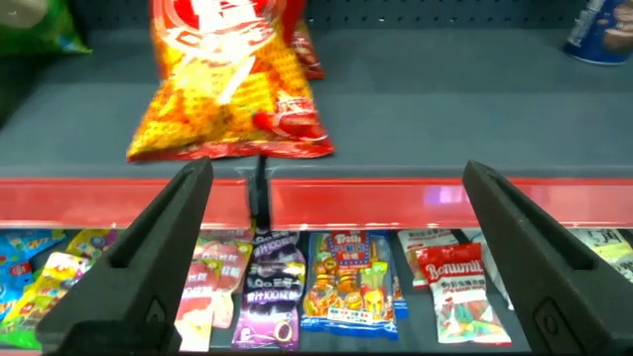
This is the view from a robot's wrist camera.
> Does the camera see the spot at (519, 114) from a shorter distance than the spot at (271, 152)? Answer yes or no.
No
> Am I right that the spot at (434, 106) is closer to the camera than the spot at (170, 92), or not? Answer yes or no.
No
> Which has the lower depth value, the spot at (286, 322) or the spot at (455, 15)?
The spot at (455, 15)
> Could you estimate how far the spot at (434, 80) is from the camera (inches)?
About 12.1 in
